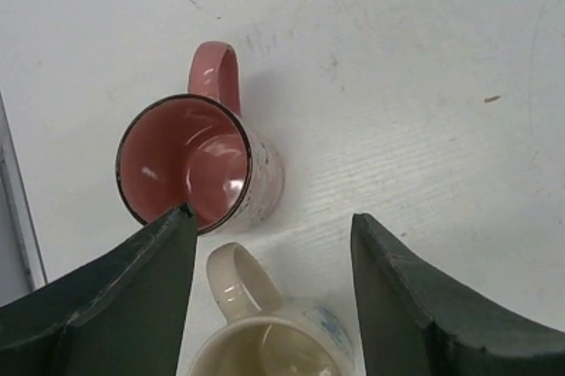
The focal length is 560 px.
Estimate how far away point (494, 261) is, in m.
0.411
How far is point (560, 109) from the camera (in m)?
0.415
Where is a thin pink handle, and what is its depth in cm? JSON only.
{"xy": [213, 68], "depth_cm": 34.9}
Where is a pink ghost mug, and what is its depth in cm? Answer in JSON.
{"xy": [188, 149], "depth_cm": 42.3}
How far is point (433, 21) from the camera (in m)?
0.438
